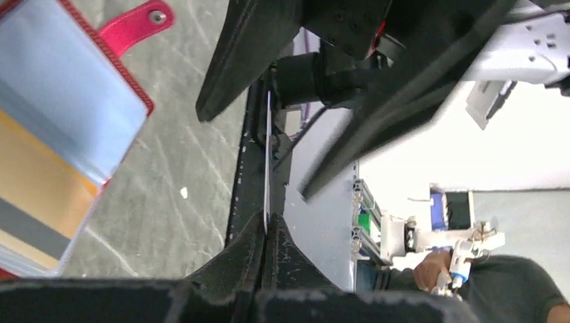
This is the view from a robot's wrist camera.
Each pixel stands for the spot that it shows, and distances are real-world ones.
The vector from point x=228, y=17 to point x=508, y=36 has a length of 361 mm.
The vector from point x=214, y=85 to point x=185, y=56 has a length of 202 mm.
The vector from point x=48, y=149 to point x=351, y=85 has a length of 304 mm.
